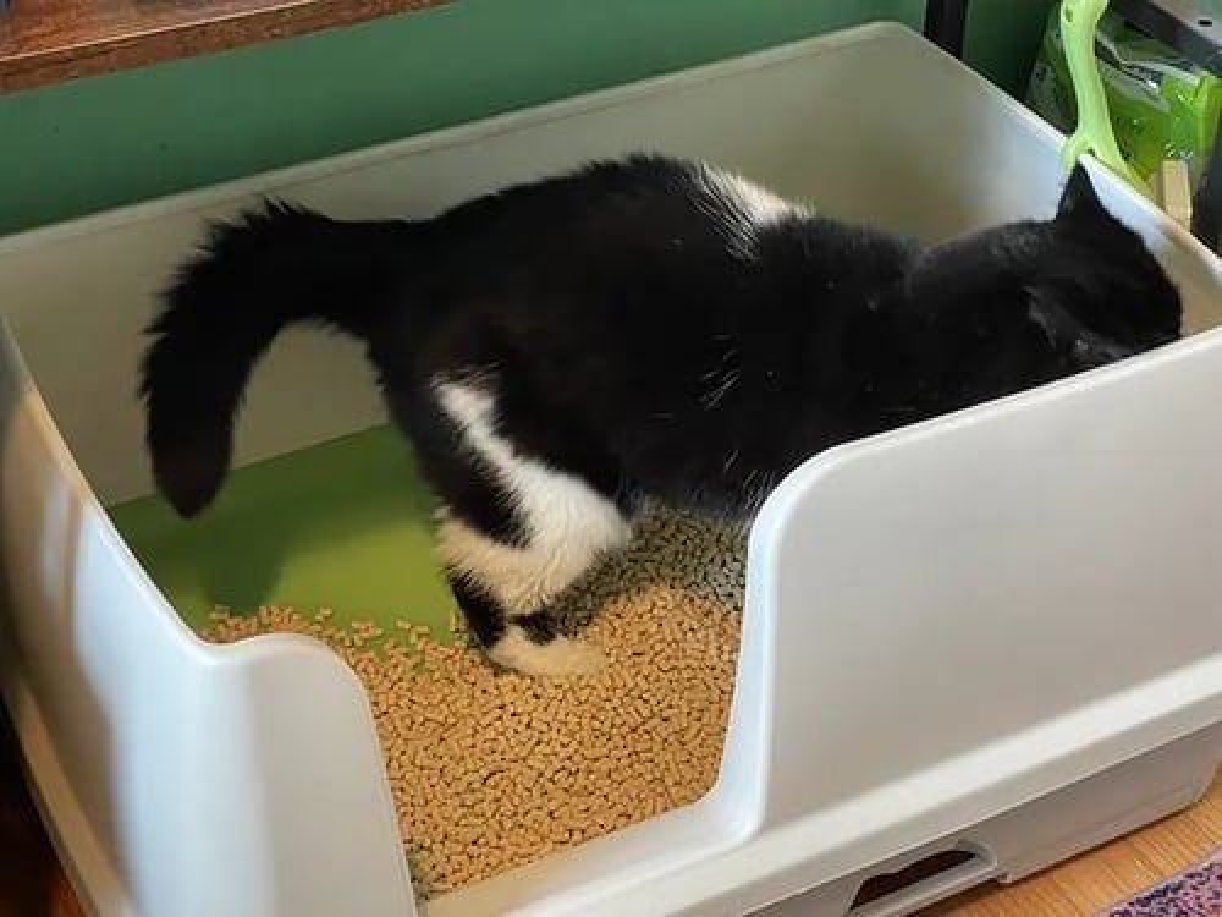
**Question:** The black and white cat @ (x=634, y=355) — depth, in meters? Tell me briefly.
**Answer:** The z-distance from the camera to the black and white cat @ (x=634, y=355) is 1.20 meters.

